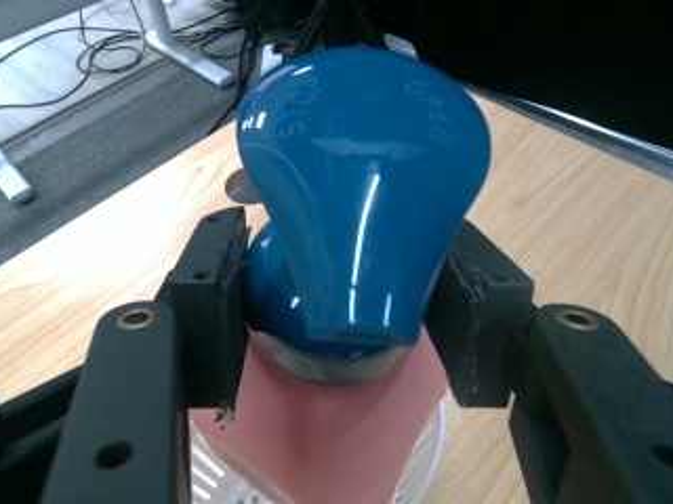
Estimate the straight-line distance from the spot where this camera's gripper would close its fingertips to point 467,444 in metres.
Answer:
0.216

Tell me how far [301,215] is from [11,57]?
7.205 feet

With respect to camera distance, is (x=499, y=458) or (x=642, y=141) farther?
(x=642, y=141)

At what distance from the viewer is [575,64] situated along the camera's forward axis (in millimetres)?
1287

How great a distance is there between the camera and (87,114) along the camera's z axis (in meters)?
1.500

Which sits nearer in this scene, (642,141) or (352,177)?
(352,177)

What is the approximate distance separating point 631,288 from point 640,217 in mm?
77

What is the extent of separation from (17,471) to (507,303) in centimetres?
7.9

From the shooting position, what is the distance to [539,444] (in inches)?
2.79

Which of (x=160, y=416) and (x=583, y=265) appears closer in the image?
(x=160, y=416)

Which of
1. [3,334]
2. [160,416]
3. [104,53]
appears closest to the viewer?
[160,416]

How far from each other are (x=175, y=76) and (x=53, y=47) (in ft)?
1.902

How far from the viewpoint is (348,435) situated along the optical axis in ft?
0.343

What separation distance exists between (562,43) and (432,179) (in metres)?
1.439

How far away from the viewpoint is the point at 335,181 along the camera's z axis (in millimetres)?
73

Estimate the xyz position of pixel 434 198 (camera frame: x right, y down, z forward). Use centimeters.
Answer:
(1.6, -0.9, 7.5)

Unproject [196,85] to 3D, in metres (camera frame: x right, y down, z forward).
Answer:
(-0.505, -0.602, 1.608)

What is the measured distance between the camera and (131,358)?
0.207ft

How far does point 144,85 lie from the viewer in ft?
5.255

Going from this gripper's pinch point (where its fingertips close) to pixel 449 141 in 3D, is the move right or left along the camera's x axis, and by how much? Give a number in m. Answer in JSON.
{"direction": "right", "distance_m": 0.017}

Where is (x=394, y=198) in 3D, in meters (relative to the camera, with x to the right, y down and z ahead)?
(0.009, -0.008, 0.073)

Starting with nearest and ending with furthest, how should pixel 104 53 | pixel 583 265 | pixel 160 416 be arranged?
pixel 160 416 → pixel 583 265 → pixel 104 53

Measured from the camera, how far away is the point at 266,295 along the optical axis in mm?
93

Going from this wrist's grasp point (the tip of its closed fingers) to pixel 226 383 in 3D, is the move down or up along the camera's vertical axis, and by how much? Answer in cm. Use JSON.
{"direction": "down", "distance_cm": 2.2}

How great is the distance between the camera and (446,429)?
286mm

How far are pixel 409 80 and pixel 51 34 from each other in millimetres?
2269

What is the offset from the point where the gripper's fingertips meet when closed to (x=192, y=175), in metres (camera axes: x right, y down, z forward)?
(-0.137, -0.074, 0.306)
